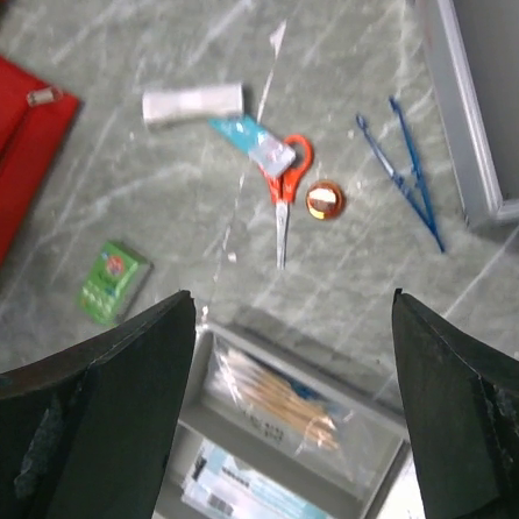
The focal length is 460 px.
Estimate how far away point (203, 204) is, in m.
0.342
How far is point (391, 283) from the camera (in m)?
0.306
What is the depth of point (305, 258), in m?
0.321
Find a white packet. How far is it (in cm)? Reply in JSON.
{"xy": [193, 102], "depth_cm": 33.4}
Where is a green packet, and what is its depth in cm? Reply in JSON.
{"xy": [112, 279], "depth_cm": 34.1}
